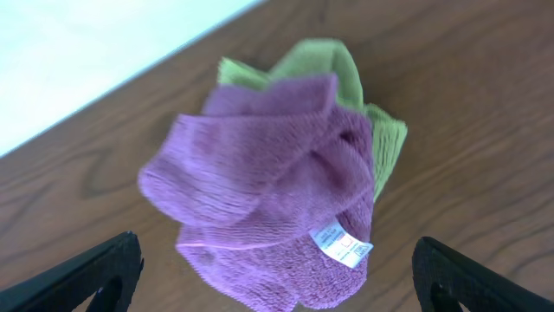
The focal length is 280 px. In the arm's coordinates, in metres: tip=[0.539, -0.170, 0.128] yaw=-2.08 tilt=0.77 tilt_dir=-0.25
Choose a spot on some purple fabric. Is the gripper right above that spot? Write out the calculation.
Purple fabric: at (258, 170)
Spot straight below the gripper: (307, 252)
Offset right in the picture ≈ -0.025 m
Offset up in the picture ≈ 0.048 m
Picture right, in the arm's axes = (cos(yaw), sin(yaw)) = (cos(-2.08), sin(-2.08)) = (-0.487, -0.873)
Picture up, in the arm's axes = (-sin(yaw), cos(yaw)) = (0.873, -0.487)
Move = offset right × picture right + offset up × picture up = -0.025 × (-0.487, -0.873) + 0.048 × (0.873, -0.487) = (0.054, -0.002) m
Goal = tip + move = (0.539, -0.170) + (0.054, -0.002) = (0.593, -0.172) m
Distance to move = √(0.054² + (-0.002)²) = 0.054 m
Lined up (within 0.02 m)? 0.054 ≥ 0.02, so no
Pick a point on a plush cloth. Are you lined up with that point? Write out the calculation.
Plush cloth: at (320, 55)
Spot straight below the gripper: (307, 252)
Offset right in the picture ≈ 0.014 m
Offset up in the picture ≈ 0.142 m
Picture right, in the arm's axes = (cos(yaw), sin(yaw)) = (cos(-2.08), sin(-2.08)) = (-0.487, -0.873)
Picture up, in the arm's axes = (-sin(yaw), cos(yaw)) = (0.873, -0.487)
Move = offset right × picture right + offset up × picture up = 0.014 × (-0.487, -0.873) + 0.142 × (0.873, -0.487) = (0.117, -0.081) m
Goal = tip + move = (0.539, -0.170) + (0.117, -0.081) = (0.656, -0.251) m
Distance to move = √(0.117² + (-0.081)²) = 0.142 m
Lined up (within 0.02 m)? 0.142 ≥ 0.02, so no
